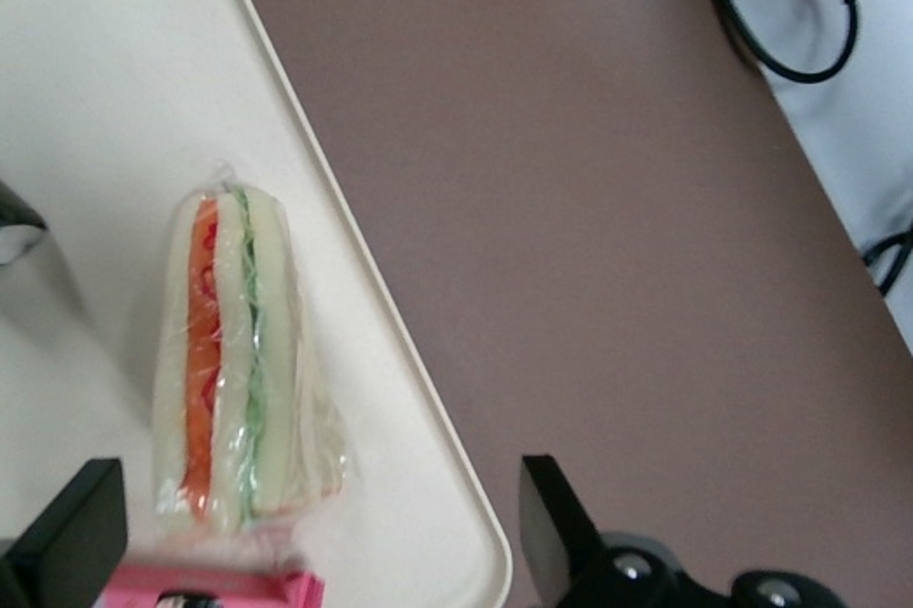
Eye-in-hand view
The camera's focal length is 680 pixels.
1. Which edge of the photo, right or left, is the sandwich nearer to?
Left
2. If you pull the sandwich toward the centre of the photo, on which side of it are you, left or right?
Right
